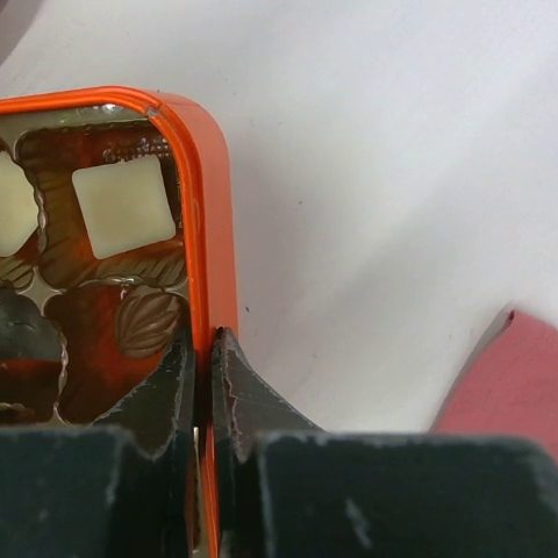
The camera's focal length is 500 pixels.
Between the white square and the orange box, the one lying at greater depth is the white square.
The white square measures 2.7cm across.
